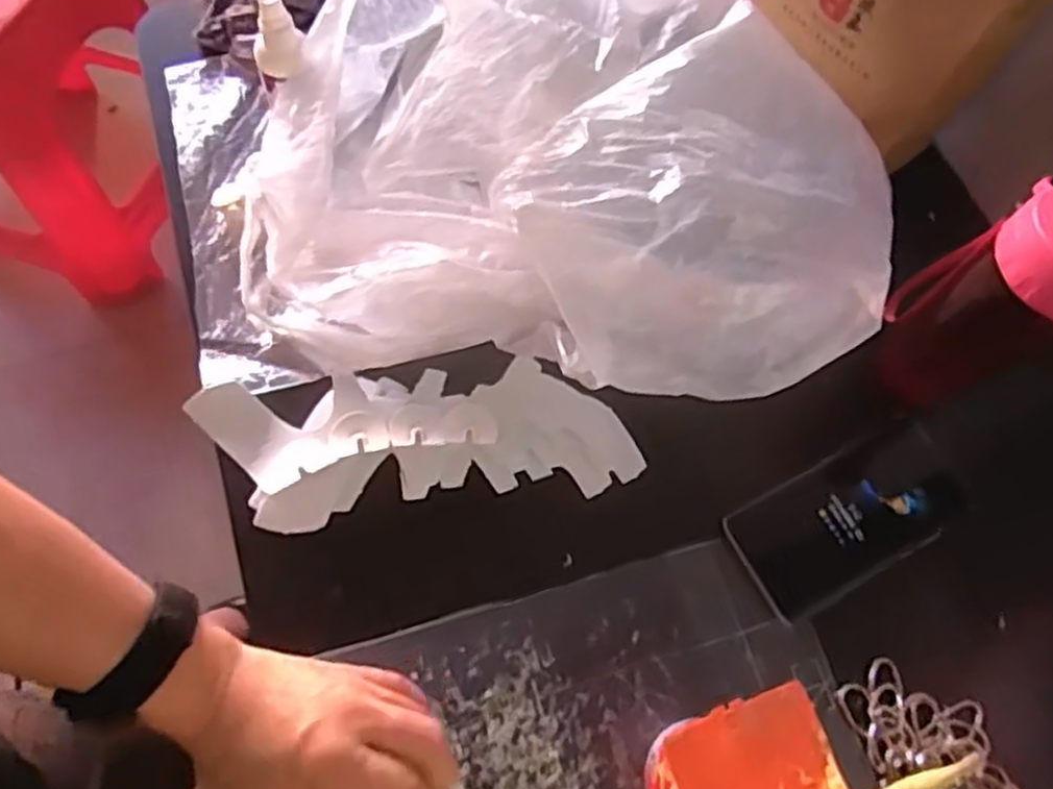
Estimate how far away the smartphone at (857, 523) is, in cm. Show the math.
Opposite edges: (750, 577), (939, 460)
True size parallel to the image plane ≈ 14.1 cm
Size in the image = √((939 − 750)² + (577 − 460)²) = 222 px
Focal length ≈ 780 px
Distance from the camera = focal length × true size / size in the image = 780 × 14.1 / 222 = 49.5 cm
